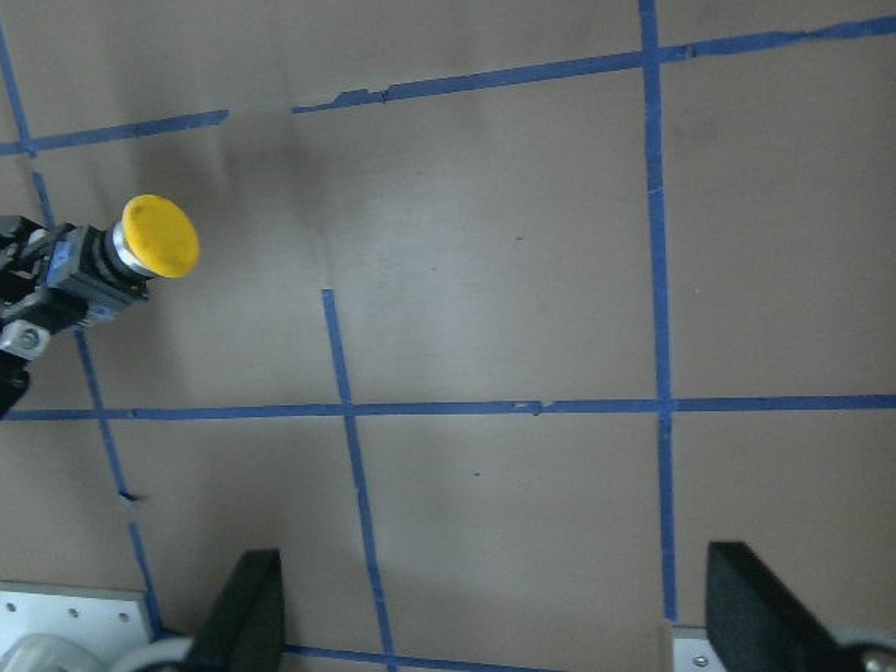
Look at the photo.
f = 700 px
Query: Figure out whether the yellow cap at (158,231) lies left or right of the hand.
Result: left
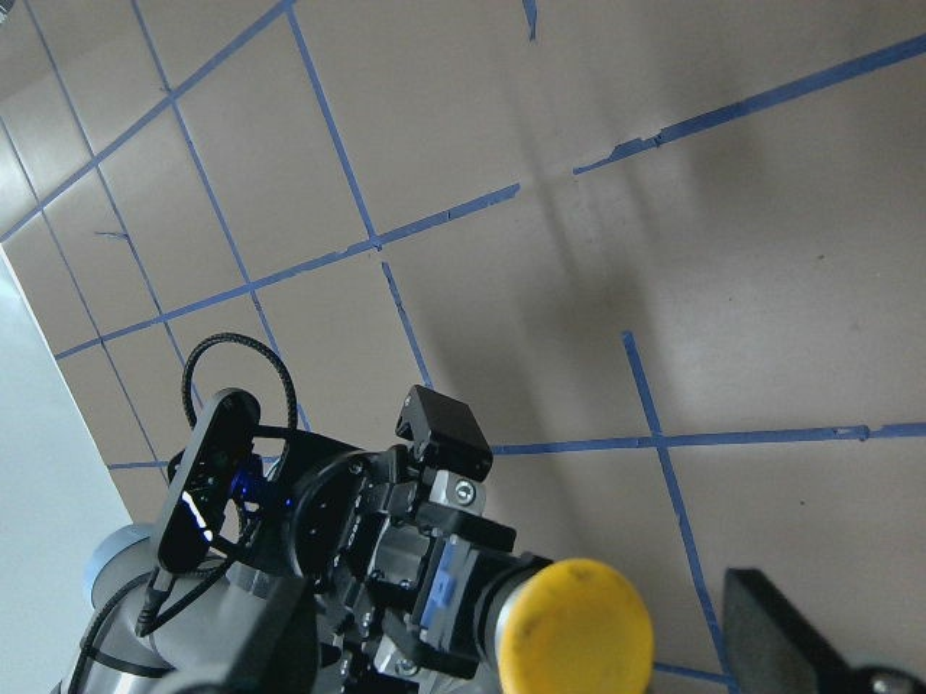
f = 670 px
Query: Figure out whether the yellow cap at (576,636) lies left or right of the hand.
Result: right
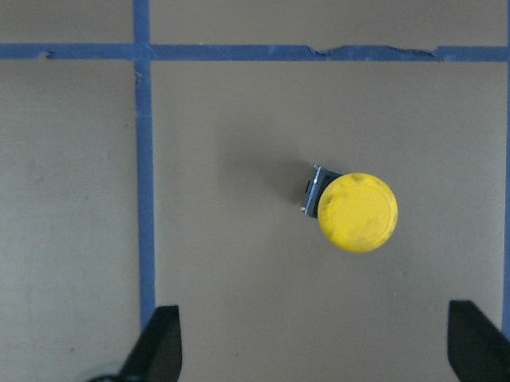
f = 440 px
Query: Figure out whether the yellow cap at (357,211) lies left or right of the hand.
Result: right
